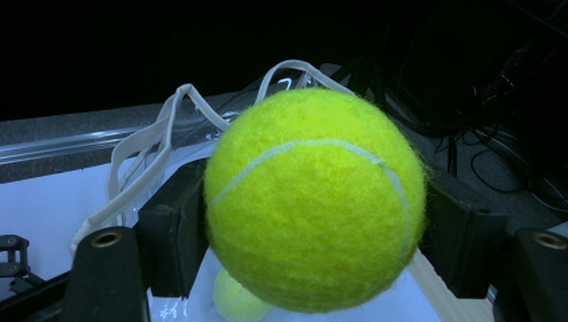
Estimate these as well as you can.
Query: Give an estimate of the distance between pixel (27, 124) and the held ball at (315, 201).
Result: 1.66m
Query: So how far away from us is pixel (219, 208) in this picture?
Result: 0.06m
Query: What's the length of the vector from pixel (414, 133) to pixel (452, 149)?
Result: 0.20m
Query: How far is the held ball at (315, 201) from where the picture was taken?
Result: 0.05m
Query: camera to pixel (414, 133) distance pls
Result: 1.55m
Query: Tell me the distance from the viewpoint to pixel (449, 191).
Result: 0.07m
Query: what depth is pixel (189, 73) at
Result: 1.22m
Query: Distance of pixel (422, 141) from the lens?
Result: 1.52m
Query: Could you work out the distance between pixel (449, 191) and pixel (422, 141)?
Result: 1.60m
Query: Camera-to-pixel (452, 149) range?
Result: 1.50m
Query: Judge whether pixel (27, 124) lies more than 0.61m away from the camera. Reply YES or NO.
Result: YES
